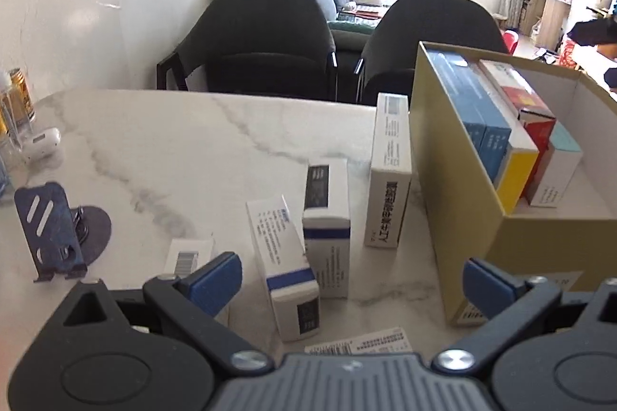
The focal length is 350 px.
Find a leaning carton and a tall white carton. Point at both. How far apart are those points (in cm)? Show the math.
Leaning carton: at (285, 261), depth ≈ 20.3 cm
Tall white carton: at (388, 176), depth ≈ 24.5 cm
Offset in the image plane ≈ 8.2 cm
Depth offset = 24.5 - 20.3 = 4.2 cm
Straight-line distance = sqrt(offset in the image plane^2 + depth offset^2) = sqrt(8.2^2 + 4.2^2) = 9.2 cm
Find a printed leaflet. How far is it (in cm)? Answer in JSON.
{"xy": [360, 342], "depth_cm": 20.3}
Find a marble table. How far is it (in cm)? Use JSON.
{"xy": [183, 147], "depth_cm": 37.9}
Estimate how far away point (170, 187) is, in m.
0.326
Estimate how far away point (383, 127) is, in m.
0.288
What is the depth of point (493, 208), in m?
0.175
